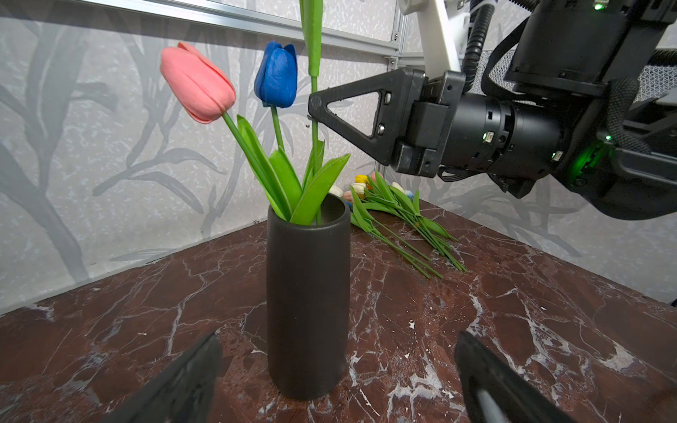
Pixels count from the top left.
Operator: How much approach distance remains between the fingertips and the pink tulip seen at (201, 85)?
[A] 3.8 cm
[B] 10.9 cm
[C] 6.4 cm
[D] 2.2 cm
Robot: B
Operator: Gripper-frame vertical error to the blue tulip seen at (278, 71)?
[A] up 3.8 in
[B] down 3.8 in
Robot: A
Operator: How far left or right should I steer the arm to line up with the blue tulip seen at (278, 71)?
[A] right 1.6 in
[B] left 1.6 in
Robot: B
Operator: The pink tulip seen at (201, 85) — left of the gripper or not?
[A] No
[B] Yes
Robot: B
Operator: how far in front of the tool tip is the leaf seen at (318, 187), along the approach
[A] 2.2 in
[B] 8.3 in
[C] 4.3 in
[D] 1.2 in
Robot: C
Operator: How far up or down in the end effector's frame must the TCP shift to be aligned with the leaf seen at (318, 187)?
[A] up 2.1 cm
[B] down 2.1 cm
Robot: A
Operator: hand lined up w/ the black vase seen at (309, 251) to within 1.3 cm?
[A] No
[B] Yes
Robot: A
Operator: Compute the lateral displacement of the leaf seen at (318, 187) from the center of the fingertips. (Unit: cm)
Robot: Left 1.2 cm
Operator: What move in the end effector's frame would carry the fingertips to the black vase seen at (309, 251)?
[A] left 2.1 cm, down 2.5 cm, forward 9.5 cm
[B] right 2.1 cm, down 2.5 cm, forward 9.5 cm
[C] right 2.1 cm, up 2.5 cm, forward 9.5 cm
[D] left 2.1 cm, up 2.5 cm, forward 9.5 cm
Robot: A
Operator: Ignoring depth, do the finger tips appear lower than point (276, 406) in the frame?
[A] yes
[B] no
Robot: B
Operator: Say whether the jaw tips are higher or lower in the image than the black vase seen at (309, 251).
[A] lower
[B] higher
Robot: A
